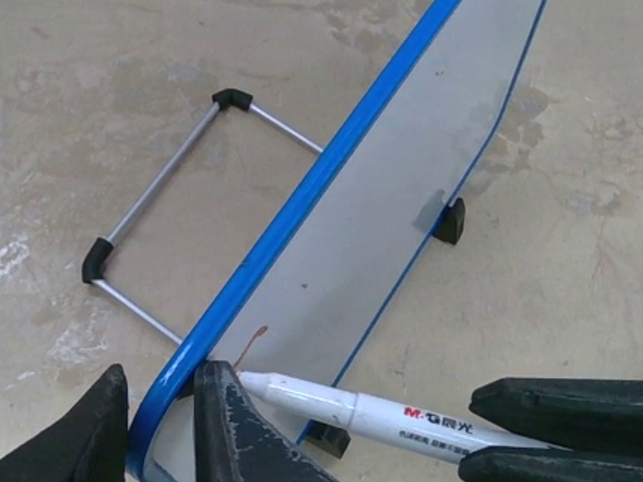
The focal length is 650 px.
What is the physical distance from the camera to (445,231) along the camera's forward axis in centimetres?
41.5

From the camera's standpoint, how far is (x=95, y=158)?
371mm

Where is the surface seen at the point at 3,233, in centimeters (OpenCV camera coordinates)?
(-17.9, -0.5, 34.0)

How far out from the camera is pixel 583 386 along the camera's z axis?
0.145 metres

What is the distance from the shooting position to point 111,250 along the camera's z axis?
355 mm

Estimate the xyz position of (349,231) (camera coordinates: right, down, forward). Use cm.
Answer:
(0.7, -0.3, 19.2)

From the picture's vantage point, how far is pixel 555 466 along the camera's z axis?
13.1 centimetres

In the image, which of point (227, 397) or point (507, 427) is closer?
point (227, 397)

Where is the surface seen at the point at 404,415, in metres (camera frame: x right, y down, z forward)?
(0.018, 0.039, 0.148)

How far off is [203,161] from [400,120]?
0.731 feet

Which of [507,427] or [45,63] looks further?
[45,63]

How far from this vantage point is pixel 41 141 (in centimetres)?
36.5

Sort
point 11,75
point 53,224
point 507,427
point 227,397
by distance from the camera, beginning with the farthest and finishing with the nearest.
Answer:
point 11,75 > point 53,224 > point 507,427 > point 227,397

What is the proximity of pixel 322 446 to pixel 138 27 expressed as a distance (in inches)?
11.15

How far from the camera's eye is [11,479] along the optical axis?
7.3cm

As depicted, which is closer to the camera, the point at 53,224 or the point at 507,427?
the point at 507,427

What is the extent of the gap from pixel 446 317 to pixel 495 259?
52 mm

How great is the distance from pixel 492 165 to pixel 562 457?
33.2 cm

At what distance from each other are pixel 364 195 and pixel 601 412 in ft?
0.269

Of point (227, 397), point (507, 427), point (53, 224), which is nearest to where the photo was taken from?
point (227, 397)

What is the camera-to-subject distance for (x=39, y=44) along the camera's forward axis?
0.386m

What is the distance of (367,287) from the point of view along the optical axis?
0.246 metres

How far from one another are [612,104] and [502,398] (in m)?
0.404
